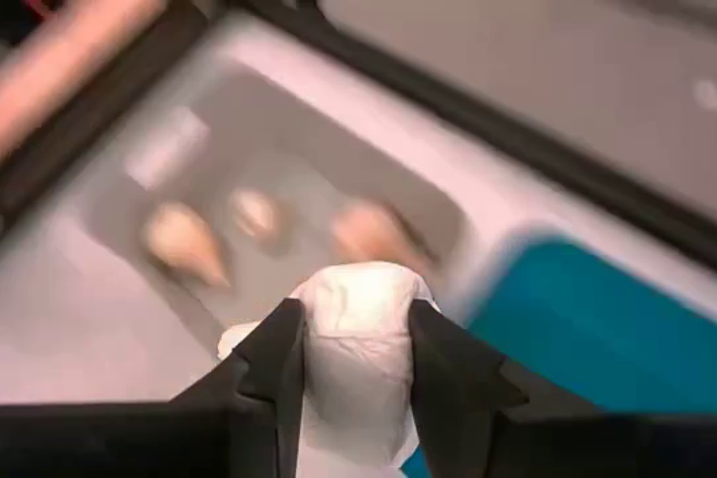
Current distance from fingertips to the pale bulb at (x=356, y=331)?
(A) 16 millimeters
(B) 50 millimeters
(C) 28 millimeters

(A)

